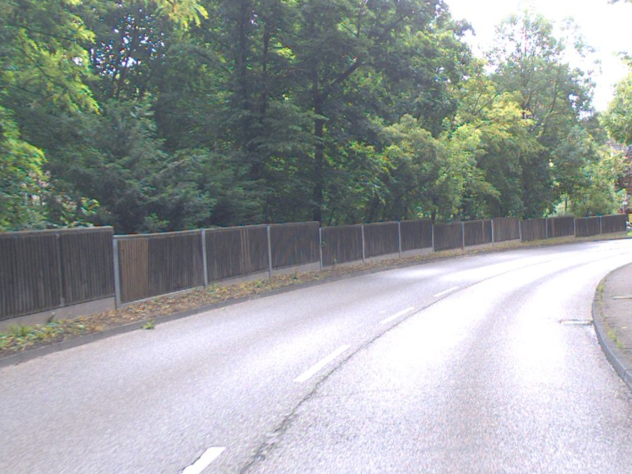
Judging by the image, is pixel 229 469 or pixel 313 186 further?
pixel 313 186

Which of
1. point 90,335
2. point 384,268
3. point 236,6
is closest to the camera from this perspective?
point 90,335

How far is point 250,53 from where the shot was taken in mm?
28195

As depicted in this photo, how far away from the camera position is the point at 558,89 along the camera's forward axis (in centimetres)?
5442

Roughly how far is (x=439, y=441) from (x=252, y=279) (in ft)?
50.3

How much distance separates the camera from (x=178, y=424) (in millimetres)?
8334

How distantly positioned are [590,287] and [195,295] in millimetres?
10658

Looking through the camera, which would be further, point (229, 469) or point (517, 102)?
point (517, 102)

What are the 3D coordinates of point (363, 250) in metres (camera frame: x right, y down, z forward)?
(1.39, 0.38, 31.45)

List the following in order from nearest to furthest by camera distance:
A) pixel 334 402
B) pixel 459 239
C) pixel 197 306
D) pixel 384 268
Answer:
pixel 334 402 < pixel 197 306 < pixel 384 268 < pixel 459 239

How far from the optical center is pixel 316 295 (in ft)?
73.6

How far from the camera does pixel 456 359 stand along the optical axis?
1209 centimetres

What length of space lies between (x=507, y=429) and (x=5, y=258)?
7.28 m

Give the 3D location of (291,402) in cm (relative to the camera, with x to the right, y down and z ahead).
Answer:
(-21, 136, 926)

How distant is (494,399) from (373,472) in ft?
9.42

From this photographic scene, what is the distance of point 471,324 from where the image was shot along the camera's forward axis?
16196 millimetres

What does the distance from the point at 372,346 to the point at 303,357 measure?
136cm

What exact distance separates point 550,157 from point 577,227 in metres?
5.90

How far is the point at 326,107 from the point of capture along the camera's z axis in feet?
101

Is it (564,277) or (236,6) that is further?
(564,277)

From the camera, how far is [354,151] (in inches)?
1235

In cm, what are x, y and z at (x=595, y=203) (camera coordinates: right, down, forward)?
(1787, -202, 6700)

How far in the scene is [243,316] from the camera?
1760cm
